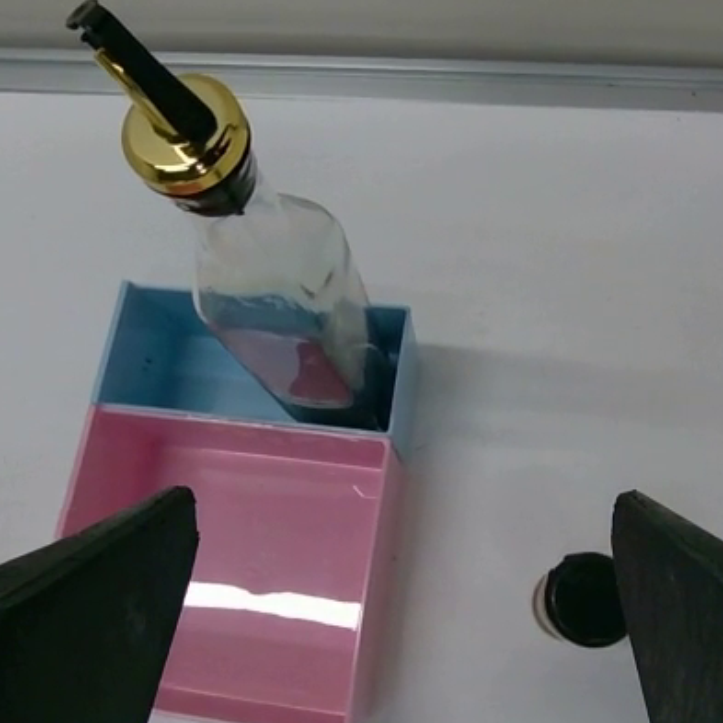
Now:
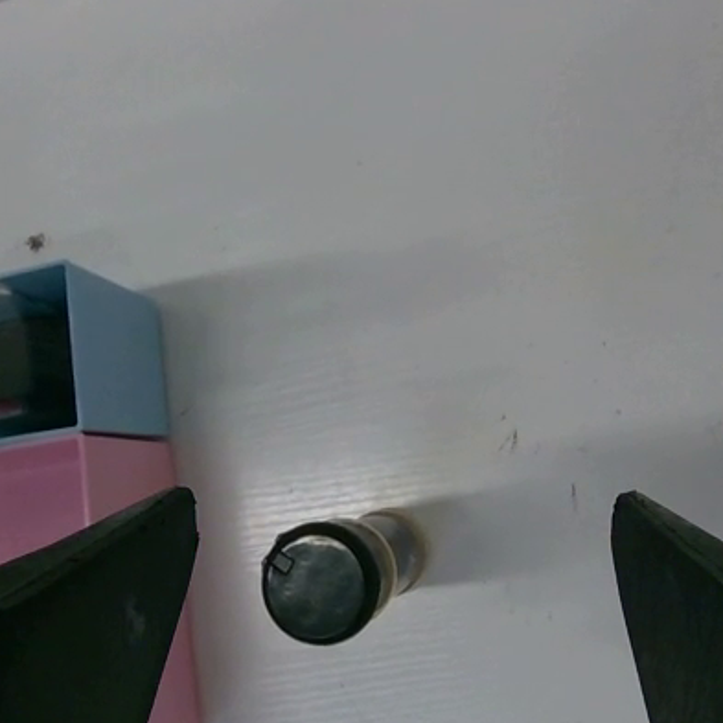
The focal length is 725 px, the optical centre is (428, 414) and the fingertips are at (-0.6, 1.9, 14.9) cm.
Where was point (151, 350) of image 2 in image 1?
[414, 392]
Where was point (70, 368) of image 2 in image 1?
[392, 386]
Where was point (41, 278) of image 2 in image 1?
[389, 315]
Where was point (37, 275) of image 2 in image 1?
[388, 312]
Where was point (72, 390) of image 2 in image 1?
[389, 403]
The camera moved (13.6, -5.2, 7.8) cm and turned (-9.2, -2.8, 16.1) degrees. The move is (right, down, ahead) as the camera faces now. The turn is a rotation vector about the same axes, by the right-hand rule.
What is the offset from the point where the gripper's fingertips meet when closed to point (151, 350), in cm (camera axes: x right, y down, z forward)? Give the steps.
Same point in image 1: (414, 392)
Lens distortion: small
With the camera's turn undone = (414, 392) rotated by (9.2, 2.8, -16.1) degrees = (427, 275)
Parallax in x = 427 − 151 = 276 px
Pixels from centre = 427 − 428 = -1 px
Depth = (focal length × move right − pixels from centre × move ahead) / parallax = (725 × 13.6 − (-1) × 7.8) / 276 = (9860 − (-7.8)) / 276 = 9867.8 / 276 = 35.8 cm
Right of the camera = (x − centre x) × depth / focal length = (151 − 428) × 35.8 / 725 = -13.7 cm
Down from the camera = (y − centre y) × depth / focal length = (350 − 414) × 35.8 / 725 = -3.2 cm
Offset = (right, down, depth) − fingertips = (-13.7, -3.2, 35.8) − (-0.6, 1.9, 14.9) = (-13.1, -5.1, 20.9) cm
Between the fingers? no
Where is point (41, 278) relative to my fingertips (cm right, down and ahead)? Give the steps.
Same point in image 1: (389, 315)
Lens distortion: small
With the camera's turn undone = (389, 315) rotated by (9.2, 2.8, -16.1) degrees = (380, 205)
Parallax in x = 380 − 41 = 339 px
Pixels from centre = 380 − 428 = -48 px
Depth = (focal length × move right − pixels from centre × move ahead) / parallax = (725 × 13.6 − (-48) × 7.8) / 339 = (9860 − (-374.4)) / 339 = 10234.4 / 339 = 30.2 cm
Right of the camera ≈ -16.4 cm
Down from the camera ≈ -5.7 cm
Offset = (right, down, depth) − fingertips = (-16.4, -5.7, 30.2) − (-0.6, 1.9, 14.9) = (-15.8, -7.6, 15.3) cm
Between the fingers? no
